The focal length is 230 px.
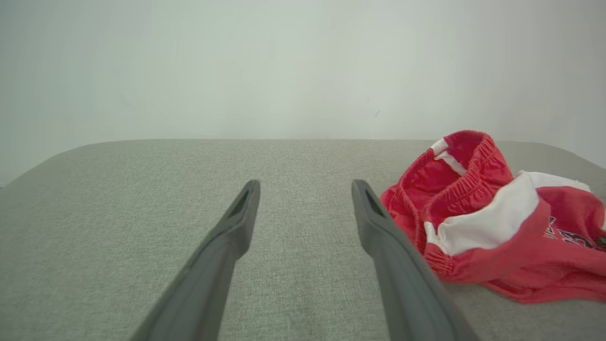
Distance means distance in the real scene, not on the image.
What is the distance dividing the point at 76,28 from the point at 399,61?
2.123 feet

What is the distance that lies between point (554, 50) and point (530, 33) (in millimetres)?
99

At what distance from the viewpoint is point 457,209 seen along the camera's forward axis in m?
0.168

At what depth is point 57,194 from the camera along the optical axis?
0.246m

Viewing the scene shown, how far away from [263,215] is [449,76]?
568 millimetres

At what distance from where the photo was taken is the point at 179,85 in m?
0.477

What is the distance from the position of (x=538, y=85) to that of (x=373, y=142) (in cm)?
57.0

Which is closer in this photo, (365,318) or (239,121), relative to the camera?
(365,318)

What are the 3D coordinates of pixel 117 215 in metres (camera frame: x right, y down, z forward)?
(-0.175, 0.049, 0.218)

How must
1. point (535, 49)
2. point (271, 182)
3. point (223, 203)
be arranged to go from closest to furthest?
1. point (223, 203)
2. point (271, 182)
3. point (535, 49)

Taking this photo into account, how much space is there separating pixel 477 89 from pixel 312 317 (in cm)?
67.0

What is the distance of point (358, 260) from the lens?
0.607ft

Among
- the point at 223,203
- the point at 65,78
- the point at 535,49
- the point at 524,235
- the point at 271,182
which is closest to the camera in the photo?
the point at 524,235

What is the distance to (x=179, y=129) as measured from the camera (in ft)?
1.701

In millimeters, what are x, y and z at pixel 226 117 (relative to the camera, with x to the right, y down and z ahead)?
(-167, -103, 521)

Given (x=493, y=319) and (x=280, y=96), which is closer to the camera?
(x=493, y=319)

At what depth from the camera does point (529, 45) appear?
0.529 metres

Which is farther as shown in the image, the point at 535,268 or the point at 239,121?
the point at 239,121

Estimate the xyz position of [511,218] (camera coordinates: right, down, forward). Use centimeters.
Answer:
(13.9, 3.6, 14.7)

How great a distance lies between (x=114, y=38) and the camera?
424 millimetres

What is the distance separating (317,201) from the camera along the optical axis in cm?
24.1

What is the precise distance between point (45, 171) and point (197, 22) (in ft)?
1.120

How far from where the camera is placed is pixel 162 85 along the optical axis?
47.3cm
